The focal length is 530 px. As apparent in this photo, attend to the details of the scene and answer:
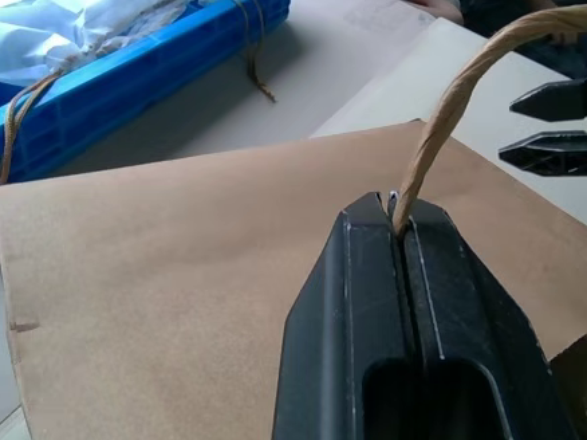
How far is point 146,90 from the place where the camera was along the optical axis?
15.21 inches

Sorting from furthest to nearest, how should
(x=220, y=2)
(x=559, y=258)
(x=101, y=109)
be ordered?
(x=220, y=2) → (x=101, y=109) → (x=559, y=258)

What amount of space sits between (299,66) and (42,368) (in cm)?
39.3

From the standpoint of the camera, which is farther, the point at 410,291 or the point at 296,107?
the point at 296,107

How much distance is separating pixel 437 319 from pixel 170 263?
12.1cm

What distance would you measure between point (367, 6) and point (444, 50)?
0.111 metres

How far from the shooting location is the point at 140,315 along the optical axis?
0.506ft

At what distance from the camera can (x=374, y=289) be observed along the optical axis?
0.066 m

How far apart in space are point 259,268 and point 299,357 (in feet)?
0.343

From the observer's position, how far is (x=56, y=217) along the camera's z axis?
0.606ft

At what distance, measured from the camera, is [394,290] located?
6.6cm

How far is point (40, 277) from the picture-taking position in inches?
6.50

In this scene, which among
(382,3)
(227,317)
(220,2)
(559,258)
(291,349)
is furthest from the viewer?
(382,3)

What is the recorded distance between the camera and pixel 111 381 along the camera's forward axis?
138 millimetres

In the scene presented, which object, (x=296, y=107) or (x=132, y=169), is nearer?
(x=132, y=169)

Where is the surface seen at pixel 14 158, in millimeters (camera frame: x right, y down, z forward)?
(-151, -34, 301)

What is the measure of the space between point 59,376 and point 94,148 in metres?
0.254

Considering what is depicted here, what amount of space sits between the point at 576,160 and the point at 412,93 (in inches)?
9.26

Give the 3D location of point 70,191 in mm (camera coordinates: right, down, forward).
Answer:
(-79, -10, 195)

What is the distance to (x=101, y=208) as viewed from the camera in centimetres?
18.9

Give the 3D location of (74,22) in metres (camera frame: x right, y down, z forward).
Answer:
(-0.139, -0.126, 0.342)

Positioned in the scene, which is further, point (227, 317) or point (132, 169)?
point (132, 169)

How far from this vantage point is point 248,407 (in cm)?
13.4
